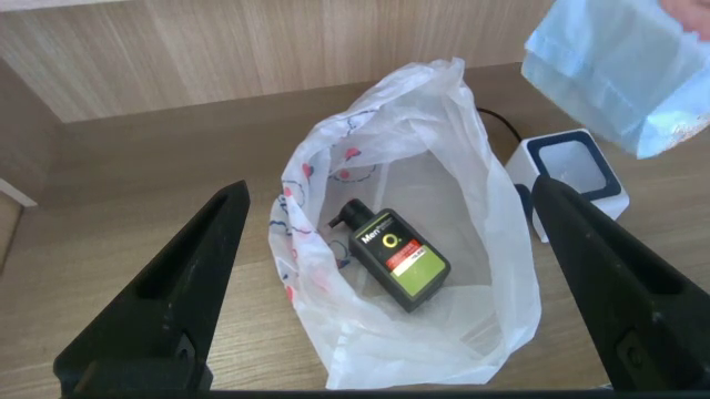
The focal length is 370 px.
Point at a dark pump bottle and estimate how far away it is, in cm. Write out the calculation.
Pixel: (407, 266)
Endpoints: (346, 205), (434, 293)
Apparent size = sqrt((434 - 346)^2 + (293 - 205)^2) = 124 px
Physical size ≈ 12.9 cm
Depth = focal length * physical size / apparent size = 370 * 12.9 / 124 = 38.5 cm
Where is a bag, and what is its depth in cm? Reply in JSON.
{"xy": [397, 154], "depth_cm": 46.6}
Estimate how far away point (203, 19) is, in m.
0.418
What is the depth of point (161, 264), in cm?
8.8
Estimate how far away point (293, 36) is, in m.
0.458
